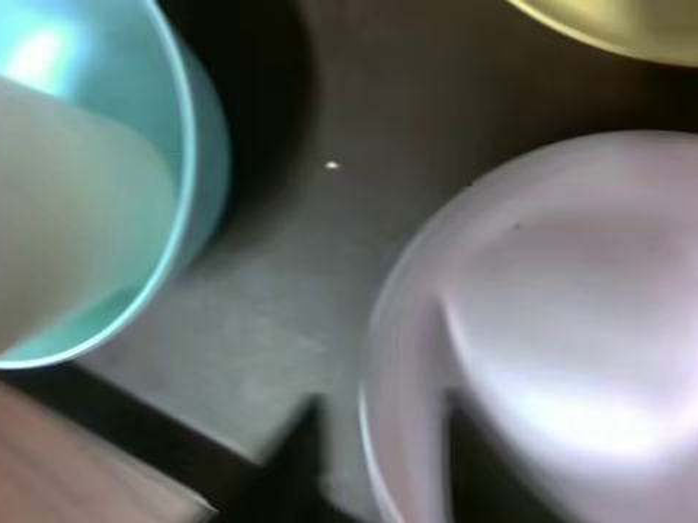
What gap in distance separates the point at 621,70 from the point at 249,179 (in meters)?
0.121

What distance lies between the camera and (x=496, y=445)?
0.151m

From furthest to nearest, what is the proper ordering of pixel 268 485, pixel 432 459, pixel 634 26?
pixel 432 459 > pixel 634 26 > pixel 268 485

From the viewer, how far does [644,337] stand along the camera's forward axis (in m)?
0.137

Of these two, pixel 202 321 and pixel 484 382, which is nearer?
pixel 484 382

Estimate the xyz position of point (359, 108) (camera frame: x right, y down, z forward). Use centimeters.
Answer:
(0.4, -4.9, 15.2)

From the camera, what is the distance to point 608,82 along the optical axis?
5.35 inches

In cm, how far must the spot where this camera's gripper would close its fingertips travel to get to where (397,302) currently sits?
6.5

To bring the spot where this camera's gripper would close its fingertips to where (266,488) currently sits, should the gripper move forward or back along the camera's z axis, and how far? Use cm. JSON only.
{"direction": "back", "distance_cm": 2.2}

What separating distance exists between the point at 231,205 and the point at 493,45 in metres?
0.099

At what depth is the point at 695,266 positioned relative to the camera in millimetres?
135

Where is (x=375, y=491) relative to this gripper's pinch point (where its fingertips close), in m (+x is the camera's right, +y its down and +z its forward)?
(0.005, 0.048, 0.072)

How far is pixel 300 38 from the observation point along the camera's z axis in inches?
6.03

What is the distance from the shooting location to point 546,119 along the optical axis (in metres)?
0.141

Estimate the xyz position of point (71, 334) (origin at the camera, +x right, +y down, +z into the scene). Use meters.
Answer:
(-0.075, 0.020, 0.133)

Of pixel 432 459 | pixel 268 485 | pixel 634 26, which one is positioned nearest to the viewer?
pixel 268 485

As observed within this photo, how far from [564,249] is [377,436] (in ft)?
0.287

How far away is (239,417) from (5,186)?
0.373 ft

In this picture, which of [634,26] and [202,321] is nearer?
[634,26]

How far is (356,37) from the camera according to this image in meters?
0.149

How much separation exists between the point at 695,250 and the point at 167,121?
171 millimetres

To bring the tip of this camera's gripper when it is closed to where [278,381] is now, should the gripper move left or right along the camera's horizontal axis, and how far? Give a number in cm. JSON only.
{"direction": "left", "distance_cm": 3.0}

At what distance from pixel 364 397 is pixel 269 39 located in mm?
124

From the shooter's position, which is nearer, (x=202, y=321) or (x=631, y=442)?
(x=631, y=442)

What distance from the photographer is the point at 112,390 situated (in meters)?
0.182

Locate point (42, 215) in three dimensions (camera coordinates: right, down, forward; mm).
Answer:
(-60, -9, 96)

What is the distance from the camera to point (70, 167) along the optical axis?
105 millimetres
